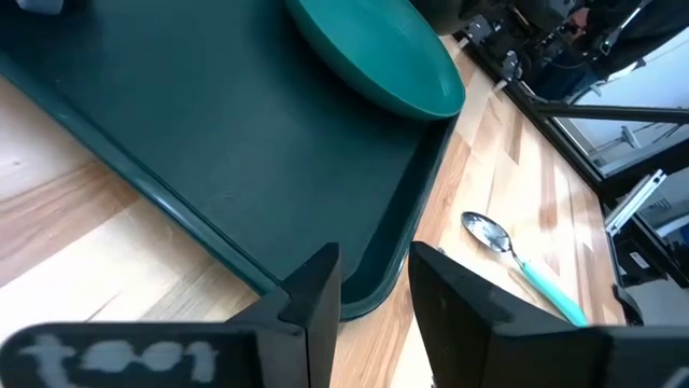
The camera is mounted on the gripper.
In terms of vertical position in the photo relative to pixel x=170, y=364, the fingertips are further up.
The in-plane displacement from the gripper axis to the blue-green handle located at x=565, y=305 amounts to 22.8cm right and 18.4cm down.
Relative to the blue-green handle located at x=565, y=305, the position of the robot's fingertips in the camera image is higher.
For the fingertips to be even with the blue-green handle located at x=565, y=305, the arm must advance 21.9cm.
